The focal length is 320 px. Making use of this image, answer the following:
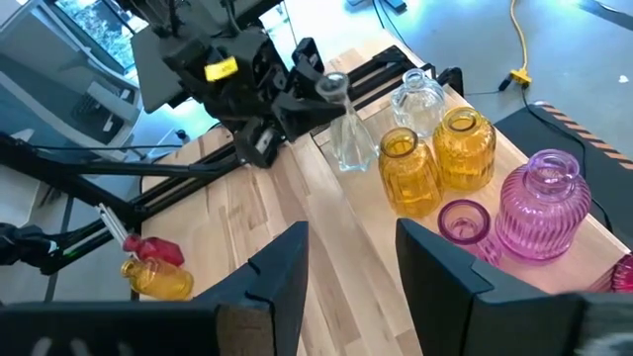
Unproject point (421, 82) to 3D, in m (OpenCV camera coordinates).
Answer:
(0.120, -0.117, 0.391)

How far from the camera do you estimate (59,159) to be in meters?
0.606

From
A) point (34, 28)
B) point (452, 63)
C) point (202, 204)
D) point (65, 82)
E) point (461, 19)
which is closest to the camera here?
point (202, 204)

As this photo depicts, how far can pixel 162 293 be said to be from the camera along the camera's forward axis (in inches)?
22.84

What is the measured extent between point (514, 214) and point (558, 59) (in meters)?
1.792

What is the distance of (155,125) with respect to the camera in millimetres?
2312

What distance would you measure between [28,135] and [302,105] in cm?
186.8

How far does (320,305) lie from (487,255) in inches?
12.35

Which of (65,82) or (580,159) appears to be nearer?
(580,159)

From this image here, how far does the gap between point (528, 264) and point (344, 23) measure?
249.6 centimetres

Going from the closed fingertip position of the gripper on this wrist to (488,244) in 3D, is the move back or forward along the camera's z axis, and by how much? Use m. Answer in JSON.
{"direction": "forward", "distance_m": 0.160}

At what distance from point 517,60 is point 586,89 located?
1.216 ft

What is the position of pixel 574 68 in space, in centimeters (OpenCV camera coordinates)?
(120.9, -53.1, 153.4)

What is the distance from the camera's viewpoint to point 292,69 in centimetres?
38.8

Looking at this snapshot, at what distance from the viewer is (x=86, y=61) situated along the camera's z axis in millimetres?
1687

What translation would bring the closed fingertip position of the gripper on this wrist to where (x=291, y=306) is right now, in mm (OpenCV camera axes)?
(-18, 11, -34)

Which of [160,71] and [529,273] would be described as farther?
[160,71]

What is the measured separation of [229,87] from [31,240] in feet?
2.311

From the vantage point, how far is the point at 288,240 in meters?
0.087

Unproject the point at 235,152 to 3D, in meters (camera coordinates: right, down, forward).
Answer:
(-0.209, -0.061, 0.762)

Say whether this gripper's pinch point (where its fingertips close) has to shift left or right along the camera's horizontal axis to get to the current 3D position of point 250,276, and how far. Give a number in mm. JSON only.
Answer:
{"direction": "left", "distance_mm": 26}

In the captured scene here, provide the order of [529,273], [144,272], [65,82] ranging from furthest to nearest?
[65,82] → [144,272] → [529,273]

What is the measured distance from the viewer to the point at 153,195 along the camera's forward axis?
0.794 m

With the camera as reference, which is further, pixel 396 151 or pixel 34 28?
pixel 34 28

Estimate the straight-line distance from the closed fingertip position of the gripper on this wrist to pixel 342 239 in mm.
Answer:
462

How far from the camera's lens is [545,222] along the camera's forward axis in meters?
0.246

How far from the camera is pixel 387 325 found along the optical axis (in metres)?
0.462
